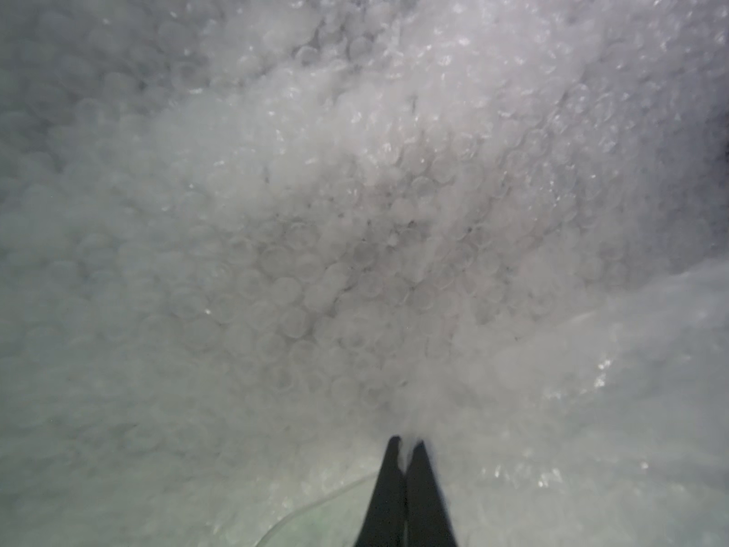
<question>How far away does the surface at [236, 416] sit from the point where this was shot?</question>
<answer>123 millimetres.</answer>
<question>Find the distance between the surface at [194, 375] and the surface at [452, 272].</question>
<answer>104 millimetres.</answer>
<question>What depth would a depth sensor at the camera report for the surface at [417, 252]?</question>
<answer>118 millimetres.</answer>
